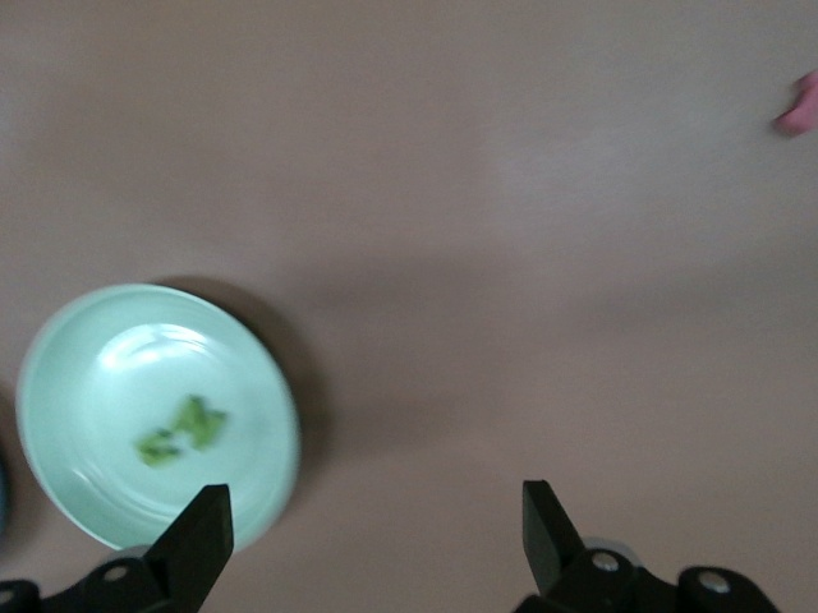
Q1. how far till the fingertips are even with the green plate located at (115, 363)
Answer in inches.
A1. About 7.6 inches along the axis.

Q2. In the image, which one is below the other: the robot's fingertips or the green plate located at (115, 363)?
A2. The robot's fingertips appear below the green plate located at (115, 363) in the image.

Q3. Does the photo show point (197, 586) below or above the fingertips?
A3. In the photo, point (197, 586) is below the fingertips.

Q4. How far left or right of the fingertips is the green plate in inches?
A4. That's 7.9 inches to the left.

